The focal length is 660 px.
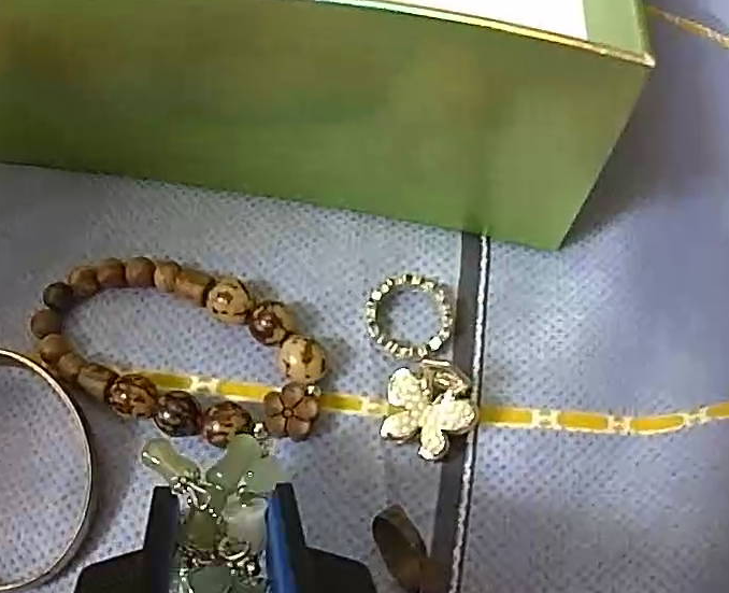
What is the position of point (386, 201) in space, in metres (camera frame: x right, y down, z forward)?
(0.006, -0.025, 0.173)

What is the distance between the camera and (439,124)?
0.143 meters

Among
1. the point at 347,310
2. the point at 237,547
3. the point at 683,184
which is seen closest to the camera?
the point at 237,547

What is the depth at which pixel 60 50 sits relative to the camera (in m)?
0.135

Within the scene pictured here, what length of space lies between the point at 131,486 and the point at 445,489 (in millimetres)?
74

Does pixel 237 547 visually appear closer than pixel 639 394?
Yes

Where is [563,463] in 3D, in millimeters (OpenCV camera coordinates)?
(49, 39, 151)

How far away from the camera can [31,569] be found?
0.131 m

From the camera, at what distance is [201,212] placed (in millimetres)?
179

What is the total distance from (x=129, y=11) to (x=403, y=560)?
132 mm

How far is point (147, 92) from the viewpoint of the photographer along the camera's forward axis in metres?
0.146

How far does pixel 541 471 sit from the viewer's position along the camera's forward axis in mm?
150

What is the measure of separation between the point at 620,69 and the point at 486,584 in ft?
0.365

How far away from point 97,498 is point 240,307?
0.058 m

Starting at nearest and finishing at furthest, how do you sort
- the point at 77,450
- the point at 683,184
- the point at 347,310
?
the point at 77,450 < the point at 347,310 < the point at 683,184

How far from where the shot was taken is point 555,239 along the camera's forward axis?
17.3cm

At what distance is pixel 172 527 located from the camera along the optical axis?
3.92 inches

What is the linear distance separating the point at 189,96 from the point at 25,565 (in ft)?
0.389

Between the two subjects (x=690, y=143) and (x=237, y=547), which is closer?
(x=237, y=547)

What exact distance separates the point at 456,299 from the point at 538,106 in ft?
0.189

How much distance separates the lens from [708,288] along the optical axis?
0.173 metres

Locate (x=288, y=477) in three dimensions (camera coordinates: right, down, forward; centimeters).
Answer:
(-1.7, 4.1, 14.7)
